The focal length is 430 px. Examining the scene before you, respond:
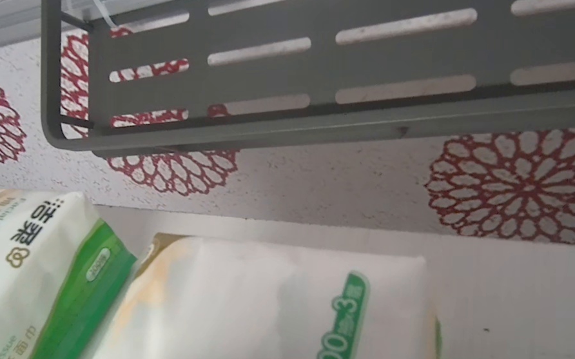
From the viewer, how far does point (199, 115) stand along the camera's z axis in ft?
0.978

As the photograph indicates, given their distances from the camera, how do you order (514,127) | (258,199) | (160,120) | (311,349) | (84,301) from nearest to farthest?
1. (311,349)
2. (84,301)
3. (514,127)
4. (160,120)
5. (258,199)

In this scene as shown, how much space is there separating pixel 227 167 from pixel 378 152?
164mm

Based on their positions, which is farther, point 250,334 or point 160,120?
point 160,120

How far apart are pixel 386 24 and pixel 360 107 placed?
46mm

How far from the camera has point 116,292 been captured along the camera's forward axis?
196mm

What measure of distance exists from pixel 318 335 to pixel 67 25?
333mm

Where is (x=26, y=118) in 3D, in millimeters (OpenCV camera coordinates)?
(-312, -67, 507)

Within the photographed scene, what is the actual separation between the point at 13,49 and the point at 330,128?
36.8 centimetres

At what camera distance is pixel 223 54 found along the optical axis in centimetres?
29.7

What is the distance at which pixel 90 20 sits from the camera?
0.338 meters

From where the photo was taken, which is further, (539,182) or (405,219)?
(405,219)

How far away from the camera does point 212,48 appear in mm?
300

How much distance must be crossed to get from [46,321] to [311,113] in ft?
0.568

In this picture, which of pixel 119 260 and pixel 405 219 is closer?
pixel 119 260

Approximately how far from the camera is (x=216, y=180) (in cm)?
49.9

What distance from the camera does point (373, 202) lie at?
461 millimetres

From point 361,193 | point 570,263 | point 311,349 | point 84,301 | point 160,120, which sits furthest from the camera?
point 361,193

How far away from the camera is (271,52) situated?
283 millimetres

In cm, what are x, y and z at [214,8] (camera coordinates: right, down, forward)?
(-5.0, -10.7, 30.1)

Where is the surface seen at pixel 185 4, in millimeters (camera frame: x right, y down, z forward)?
(-72, -112, 310)

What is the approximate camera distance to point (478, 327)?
0.468 ft

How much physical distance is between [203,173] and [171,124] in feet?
0.646
